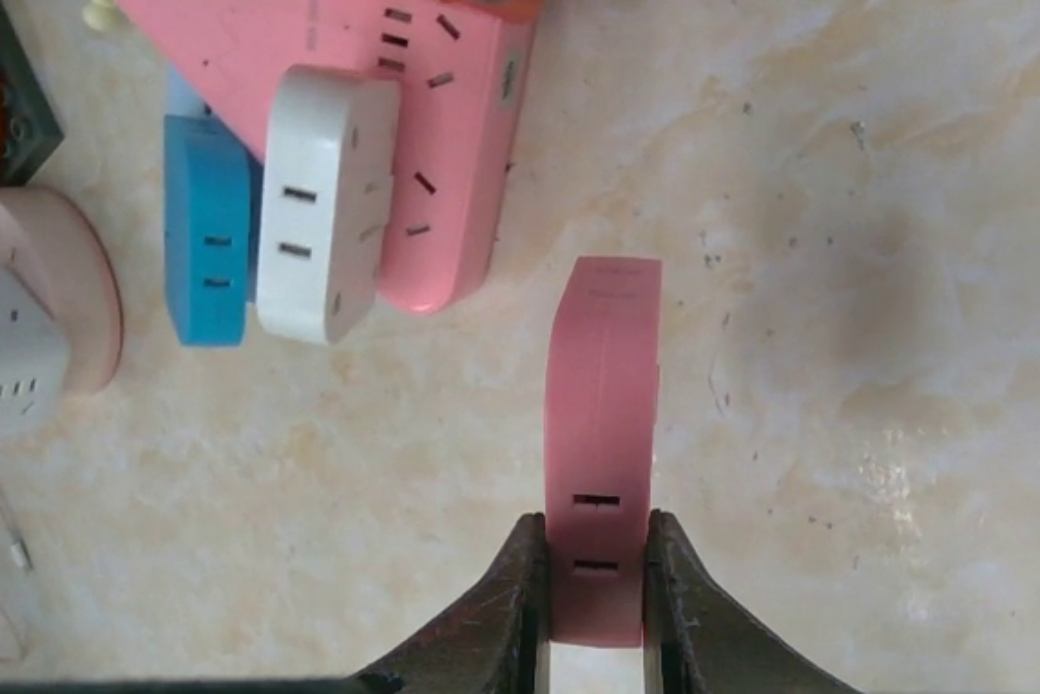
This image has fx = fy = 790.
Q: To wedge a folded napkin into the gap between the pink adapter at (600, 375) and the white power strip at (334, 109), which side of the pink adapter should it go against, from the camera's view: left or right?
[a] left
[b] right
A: [a] left
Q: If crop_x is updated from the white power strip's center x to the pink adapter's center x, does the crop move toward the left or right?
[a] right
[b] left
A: [a] right
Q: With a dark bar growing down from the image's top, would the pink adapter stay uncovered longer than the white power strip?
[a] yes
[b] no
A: [a] yes
